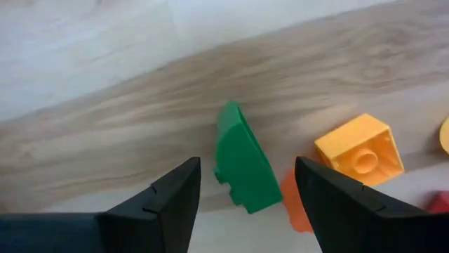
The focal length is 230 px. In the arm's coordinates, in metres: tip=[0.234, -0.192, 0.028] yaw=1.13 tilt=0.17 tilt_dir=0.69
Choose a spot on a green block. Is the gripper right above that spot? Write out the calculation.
Green block: pixel (241, 158)
Going straight down, the gripper lands at: (247, 168)
Error right in the image ≈ -0.004 m
Error up in the image ≈ 0.009 m
Image right, in the arm's axes = (cos(yaw), sin(yaw)) = (cos(1.13), sin(1.13)) = (0.427, 0.904)
Image up, in the arm's axes = (-sin(yaw), cos(yaw)) = (-0.904, 0.427)
Move = error right * image right + error up * image up = -0.004 * (0.427, 0.904) + 0.009 * (-0.904, 0.427) = (-0.010, 0.000) m
Goal = tip + move = (0.234, -0.192) + (-0.010, 0.000) = (0.224, -0.192) m
Length of the move = sqrt((-0.010)^2 + 0.000^2) = 0.010 m
Lined up (within 0.02 m)? 0.010 < 0.02, so yes
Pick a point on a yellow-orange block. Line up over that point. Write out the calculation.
Yellow-orange block: pixel (361, 152)
Going straight down, the gripper lands at: (247, 168)
Error right in the image ≈ 0.061 m
Error up in the image ≈ 0.002 m
Image right, in the arm's axes = (cos(yaw), sin(yaw)) = (cos(1.13), sin(1.13)) = (0.427, 0.904)
Image up, in the arm's axes = (-sin(yaw), cos(yaw)) = (-0.904, 0.427)
Move = error right * image right + error up * image up = 0.061 * (0.427, 0.904) + 0.002 * (-0.904, 0.427) = (0.024, 0.056) m
Goal = tip + move = (0.234, -0.192) + (0.024, 0.056) = (0.258, -0.136) m
Length of the move = sqrt(0.024^2 + 0.056^2) = 0.061 m
Lined up to begin with (within 0.02 m)? 0.061 >= 0.02, so no
